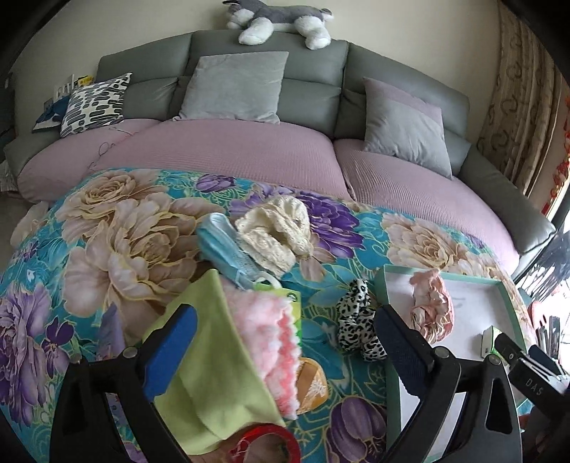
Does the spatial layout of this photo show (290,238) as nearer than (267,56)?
Yes

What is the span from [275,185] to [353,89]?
783mm

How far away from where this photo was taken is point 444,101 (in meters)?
0.723

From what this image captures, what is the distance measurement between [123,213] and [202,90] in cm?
66.1

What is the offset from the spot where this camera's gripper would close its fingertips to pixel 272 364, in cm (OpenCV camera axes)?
(-0.8, 4.8, 0.5)

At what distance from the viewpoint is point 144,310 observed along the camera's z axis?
0.612 ft

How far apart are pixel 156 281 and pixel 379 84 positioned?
1004 mm

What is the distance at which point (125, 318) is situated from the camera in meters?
0.174

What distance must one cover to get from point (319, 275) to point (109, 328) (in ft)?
0.763

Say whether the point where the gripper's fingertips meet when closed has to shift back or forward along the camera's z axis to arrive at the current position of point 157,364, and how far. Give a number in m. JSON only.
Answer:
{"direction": "back", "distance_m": 0.068}

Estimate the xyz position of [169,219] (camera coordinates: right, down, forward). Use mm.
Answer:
(-166, -36, 284)

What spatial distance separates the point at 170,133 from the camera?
54.1cm

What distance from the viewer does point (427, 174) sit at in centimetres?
61.8

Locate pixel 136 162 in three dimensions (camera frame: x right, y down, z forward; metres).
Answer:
(-0.351, -0.196, 0.408)

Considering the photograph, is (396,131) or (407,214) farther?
(396,131)

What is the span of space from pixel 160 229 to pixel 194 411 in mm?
236

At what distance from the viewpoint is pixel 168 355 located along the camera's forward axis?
2.84 inches

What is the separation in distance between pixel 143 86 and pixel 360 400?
54.51 inches

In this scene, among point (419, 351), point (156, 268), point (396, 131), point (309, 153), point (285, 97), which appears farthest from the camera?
point (285, 97)

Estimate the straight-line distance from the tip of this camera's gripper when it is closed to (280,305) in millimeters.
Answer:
47

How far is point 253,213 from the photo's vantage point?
238 millimetres

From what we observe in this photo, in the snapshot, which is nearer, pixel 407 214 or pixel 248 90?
pixel 407 214

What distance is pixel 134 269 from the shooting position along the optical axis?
0.215m

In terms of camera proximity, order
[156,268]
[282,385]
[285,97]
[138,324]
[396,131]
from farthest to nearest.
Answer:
[285,97] > [396,131] > [156,268] > [138,324] > [282,385]

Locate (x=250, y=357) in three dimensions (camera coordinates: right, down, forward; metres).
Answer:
(-0.022, 0.074, 0.131)

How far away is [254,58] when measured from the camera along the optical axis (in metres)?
0.648

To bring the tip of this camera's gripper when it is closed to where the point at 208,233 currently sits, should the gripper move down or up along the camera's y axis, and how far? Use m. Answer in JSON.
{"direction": "up", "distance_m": 0.047}
